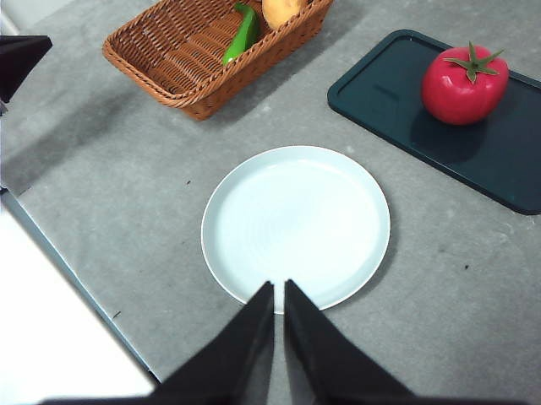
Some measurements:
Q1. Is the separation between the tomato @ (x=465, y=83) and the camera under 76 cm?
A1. yes

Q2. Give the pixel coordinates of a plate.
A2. (x=296, y=227)

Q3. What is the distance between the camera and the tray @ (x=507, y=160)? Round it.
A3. ~39 cm

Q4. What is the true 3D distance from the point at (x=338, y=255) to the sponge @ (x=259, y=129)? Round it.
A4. sponge not found

